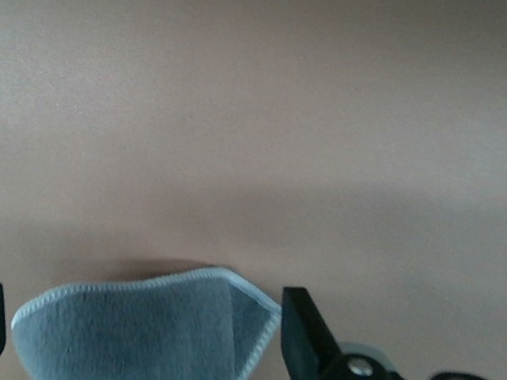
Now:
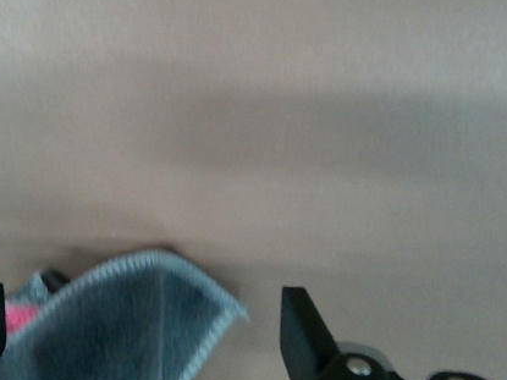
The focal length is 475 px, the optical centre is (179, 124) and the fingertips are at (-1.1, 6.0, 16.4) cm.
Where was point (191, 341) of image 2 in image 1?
[250, 339]
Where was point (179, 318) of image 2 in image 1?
[240, 321]
